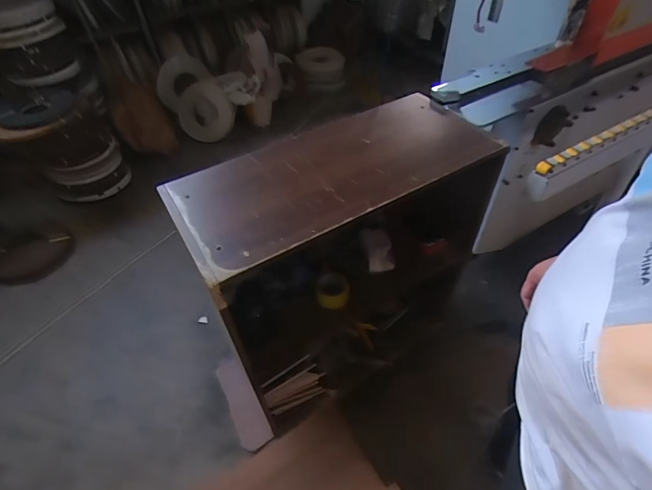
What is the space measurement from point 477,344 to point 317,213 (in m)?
1.04

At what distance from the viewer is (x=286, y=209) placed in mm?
864

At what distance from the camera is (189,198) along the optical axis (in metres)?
0.90

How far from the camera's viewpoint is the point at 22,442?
1432mm

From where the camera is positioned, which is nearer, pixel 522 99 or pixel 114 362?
pixel 522 99

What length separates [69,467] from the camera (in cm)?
133.0

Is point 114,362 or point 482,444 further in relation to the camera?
point 114,362

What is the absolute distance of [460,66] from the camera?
132.9cm

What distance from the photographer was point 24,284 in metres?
2.04

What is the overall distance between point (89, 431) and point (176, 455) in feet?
1.11

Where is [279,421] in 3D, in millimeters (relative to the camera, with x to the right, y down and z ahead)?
(-167, 627, 1367)

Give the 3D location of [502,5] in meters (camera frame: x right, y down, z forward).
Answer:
(0.563, -0.765, 1.229)

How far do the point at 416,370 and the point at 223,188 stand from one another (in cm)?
105.5

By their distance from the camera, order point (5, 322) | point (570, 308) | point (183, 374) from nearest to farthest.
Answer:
point (570, 308) → point (183, 374) → point (5, 322)

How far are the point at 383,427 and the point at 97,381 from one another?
127.7cm

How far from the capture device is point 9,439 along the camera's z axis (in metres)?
1.43

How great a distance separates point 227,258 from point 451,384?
1.10 meters

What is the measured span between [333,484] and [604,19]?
1.55 meters

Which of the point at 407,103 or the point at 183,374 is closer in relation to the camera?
the point at 407,103

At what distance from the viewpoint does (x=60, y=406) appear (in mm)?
1590

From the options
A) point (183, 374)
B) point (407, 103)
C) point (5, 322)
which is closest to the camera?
point (407, 103)

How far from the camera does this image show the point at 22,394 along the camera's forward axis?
1556 millimetres

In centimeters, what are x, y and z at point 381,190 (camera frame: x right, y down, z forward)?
(13.3, -13.0, 91.8)
